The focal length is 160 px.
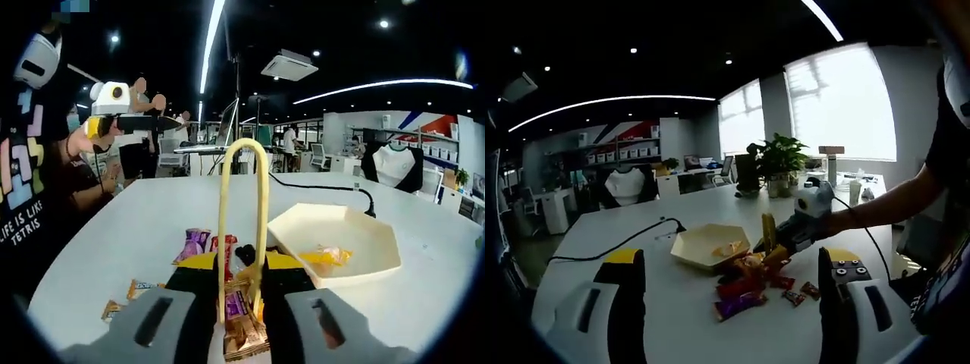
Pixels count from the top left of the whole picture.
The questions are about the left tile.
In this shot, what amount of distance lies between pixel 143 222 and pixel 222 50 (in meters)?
3.433

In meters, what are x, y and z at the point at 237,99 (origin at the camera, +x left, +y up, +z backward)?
(0.017, 0.389, -0.693)

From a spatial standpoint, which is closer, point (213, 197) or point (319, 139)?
point (213, 197)

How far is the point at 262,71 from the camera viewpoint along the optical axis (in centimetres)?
282.3

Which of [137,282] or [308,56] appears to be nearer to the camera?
[137,282]

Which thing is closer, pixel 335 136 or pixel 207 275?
pixel 207 275

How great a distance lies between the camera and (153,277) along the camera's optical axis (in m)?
0.133

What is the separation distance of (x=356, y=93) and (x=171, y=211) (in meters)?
5.300

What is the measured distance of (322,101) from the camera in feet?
14.190

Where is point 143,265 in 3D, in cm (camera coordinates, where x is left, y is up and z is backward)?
(11.9, -10.2, -14.8)

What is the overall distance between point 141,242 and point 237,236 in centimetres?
15.0

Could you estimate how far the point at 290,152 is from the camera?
13.196 ft

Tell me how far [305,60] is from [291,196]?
122.36 inches

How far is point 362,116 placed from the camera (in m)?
3.654

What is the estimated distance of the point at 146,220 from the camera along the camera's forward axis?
261mm

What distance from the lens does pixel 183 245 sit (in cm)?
20.2

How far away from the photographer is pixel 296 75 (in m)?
2.761

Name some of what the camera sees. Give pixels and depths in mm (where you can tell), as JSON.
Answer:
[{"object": "brown wrapped candy", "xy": [244, 339]}, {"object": "white bench", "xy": [152, 220], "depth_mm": 264}]
